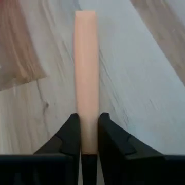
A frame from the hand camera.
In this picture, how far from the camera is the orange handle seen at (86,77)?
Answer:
Along the camera's viewing axis, the orange handle seen at (86,77) is 11 centimeters out.
